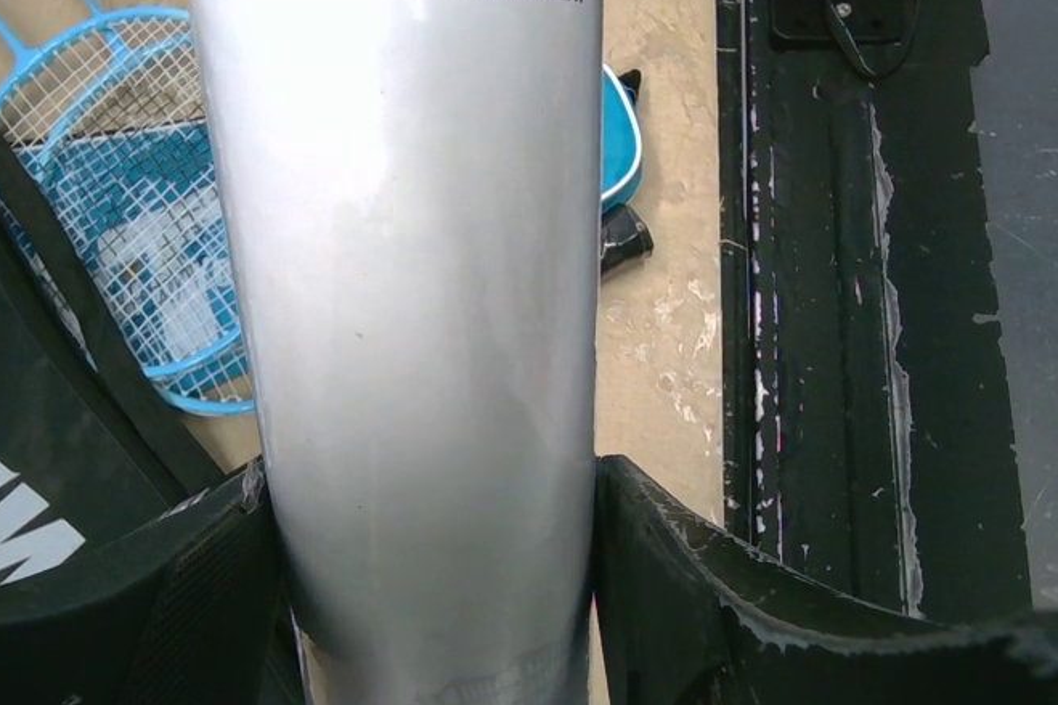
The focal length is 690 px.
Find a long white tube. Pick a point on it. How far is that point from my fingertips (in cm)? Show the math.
Where the fingertips would meet: pixel (457, 472), depth ≈ 14.8 cm
Long white tube: pixel (405, 74), depth ≈ 8.1 cm
Ahead = object depth - fingertip depth = 8.1 - 14.8 = -6.7 cm
Right of the fingertips ≈ -0.3 cm
Down from the fingertips ≈ -5.8 cm
Distance = sqrt(ahead^2 + right^2 + down^2) = sqrt((-6.7)^2 + (-0.3)^2 + (-5.8)^2) = 8.9 cm
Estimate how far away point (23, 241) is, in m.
0.375
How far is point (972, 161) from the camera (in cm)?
34.6
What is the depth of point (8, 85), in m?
0.409
